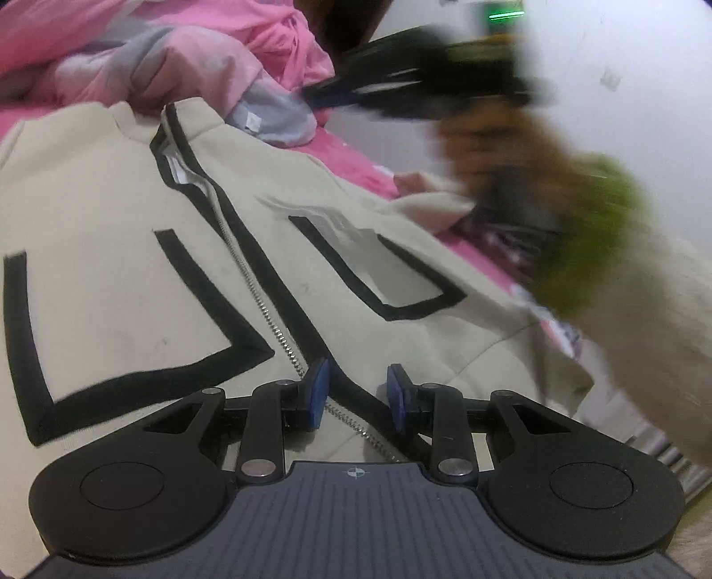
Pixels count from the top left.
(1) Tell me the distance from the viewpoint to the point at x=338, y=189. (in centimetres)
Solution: About 39.5 cm from the camera.
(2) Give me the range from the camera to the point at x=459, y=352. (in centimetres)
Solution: Roughly 20.4 cm.
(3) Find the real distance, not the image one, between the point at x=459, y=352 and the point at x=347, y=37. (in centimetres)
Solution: Straight line: 241.8 cm.
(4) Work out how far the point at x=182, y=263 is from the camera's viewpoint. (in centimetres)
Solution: Estimated at 17.4 cm.
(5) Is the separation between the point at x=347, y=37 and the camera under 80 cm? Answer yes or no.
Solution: No.
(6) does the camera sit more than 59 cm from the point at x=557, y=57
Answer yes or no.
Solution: Yes.
